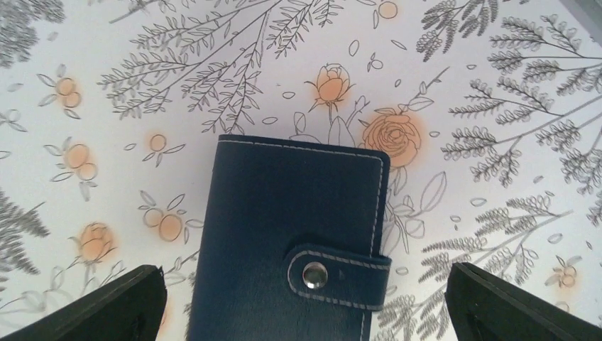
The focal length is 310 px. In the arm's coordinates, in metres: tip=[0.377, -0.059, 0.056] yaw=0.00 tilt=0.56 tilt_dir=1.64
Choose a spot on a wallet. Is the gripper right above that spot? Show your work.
Wallet: at (293, 268)
Spot straight below the gripper: (311, 269)
Offset right in the image ≈ -0.007 m
Offset up in the image ≈ 0.000 m
Image right, in the arm's axes = (cos(yaw), sin(yaw)) = (cos(0.00), sin(0.00)) = (1.000, 0.000)
Image up, in the arm's axes = (-sin(yaw), cos(yaw)) = (0.000, 1.000)
Move = offset right * image right + offset up * image up = -0.007 * (1.000, 0.000) + 0.000 * (0.000, 1.000) = (-0.007, 0.000) m
New position = tip + move = (0.377, -0.059) + (-0.007, 0.000) = (0.370, -0.059) m
Distance to move = sqrt((-0.007)^2 + 0.000^2) = 0.007 m
Lined up (within 0.02 m)? 0.007 < 0.02, so yes
